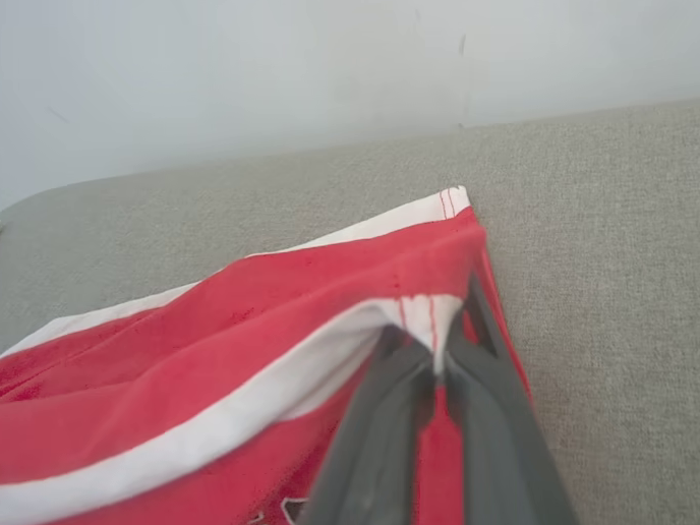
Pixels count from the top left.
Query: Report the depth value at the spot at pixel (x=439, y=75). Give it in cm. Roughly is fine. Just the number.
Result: 51
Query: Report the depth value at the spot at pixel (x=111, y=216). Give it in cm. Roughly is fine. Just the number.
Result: 50
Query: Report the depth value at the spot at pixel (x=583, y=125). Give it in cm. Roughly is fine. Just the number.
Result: 32
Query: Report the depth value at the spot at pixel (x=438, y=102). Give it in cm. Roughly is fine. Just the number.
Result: 53
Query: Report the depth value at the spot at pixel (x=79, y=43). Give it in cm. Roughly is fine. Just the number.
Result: 67
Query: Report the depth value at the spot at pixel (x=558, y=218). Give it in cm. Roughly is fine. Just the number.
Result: 26
